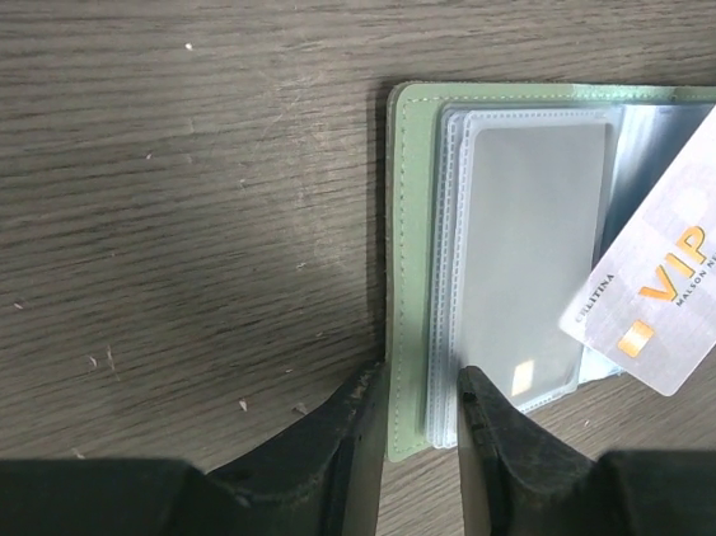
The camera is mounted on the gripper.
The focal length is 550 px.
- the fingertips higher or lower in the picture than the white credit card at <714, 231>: lower
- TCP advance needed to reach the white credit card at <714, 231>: 43 mm
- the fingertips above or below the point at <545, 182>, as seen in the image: below
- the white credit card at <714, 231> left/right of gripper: right
